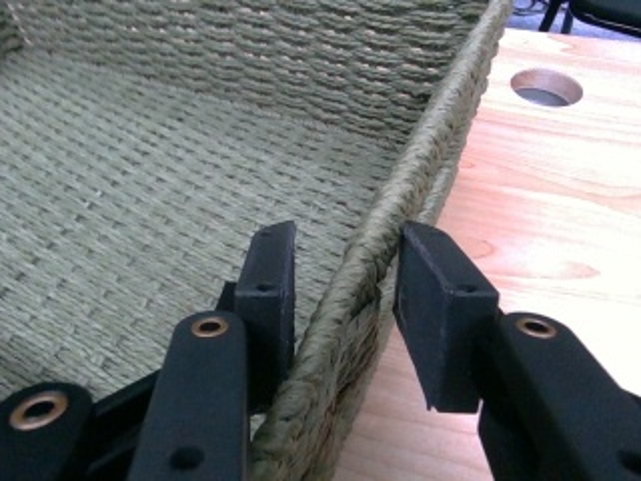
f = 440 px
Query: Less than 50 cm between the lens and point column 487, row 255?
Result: yes
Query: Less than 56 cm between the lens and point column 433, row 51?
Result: yes
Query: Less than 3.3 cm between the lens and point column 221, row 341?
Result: no
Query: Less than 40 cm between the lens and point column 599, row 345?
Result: yes
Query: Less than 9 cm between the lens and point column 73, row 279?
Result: no
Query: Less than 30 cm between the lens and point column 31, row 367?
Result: yes
